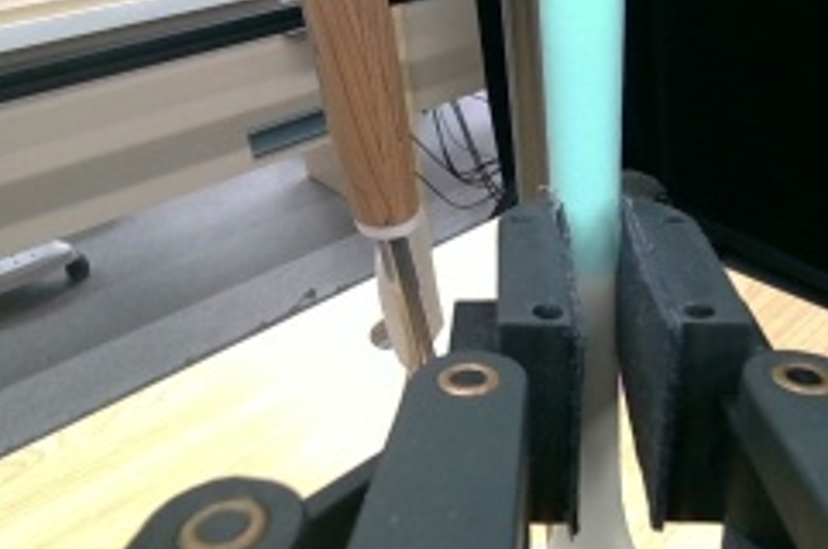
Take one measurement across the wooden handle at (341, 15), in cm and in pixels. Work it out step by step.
Physical span ≈ 1.6 cm
Edges: (309, 22), (386, 6)
Span in the image = √((386 − 309)² + (22 − 6)²) = 79 px
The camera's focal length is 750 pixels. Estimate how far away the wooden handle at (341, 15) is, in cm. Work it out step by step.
Distance = focal length × physical span / span in the image = 750 × 1.6 / 79 = 15.2 cm
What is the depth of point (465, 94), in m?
1.843
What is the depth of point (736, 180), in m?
1.271
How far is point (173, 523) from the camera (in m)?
0.056
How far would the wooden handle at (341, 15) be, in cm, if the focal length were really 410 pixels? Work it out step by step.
Distance = focal length × physical span / span in the image = 410 × 1.6 / 79 = 8.3 cm
